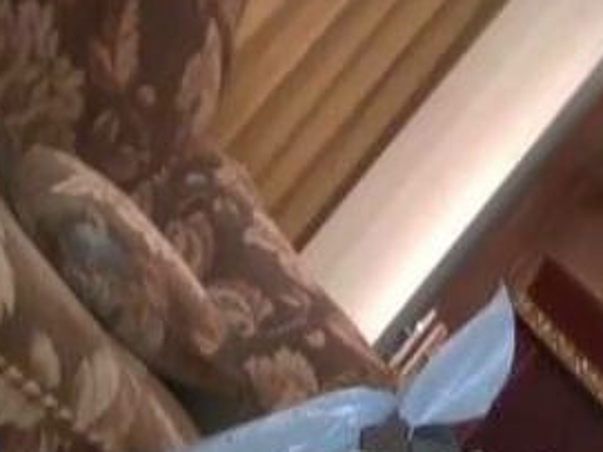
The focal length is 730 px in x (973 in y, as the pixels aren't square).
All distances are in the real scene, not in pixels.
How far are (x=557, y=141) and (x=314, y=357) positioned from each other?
1590 mm

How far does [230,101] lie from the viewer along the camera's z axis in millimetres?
2830

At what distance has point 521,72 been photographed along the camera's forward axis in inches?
102.06

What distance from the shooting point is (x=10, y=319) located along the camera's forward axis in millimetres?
686

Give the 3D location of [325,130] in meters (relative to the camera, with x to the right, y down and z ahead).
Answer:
(0.116, -0.317, 3.190)

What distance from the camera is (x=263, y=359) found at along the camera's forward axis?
4.000ft

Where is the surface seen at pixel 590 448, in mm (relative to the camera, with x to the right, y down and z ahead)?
(210, 121, 508)

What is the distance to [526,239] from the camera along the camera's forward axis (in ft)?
7.894

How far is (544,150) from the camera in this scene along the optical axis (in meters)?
2.514

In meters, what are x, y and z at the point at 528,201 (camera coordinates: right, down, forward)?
(0.777, -0.063, 2.406)

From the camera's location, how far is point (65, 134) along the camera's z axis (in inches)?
50.62

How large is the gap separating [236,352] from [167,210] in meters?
0.384

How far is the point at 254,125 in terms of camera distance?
2993mm

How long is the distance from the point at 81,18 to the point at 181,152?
338 mm

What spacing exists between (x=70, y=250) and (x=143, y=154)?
0.499m

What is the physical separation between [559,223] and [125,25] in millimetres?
1687

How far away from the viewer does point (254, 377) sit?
1196mm
